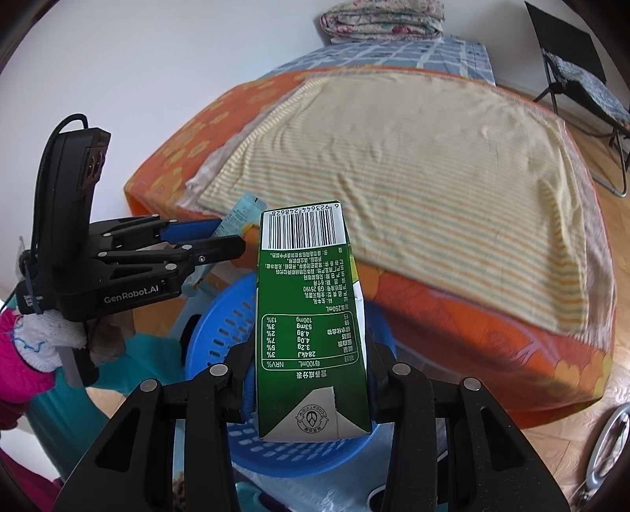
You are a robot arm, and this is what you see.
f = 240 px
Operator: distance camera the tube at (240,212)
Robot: around 19 centimeters
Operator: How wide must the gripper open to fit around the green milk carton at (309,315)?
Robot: around 4 centimeters
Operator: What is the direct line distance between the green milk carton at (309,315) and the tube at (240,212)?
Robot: around 13 centimeters
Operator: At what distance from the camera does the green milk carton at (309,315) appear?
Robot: around 9 centimeters
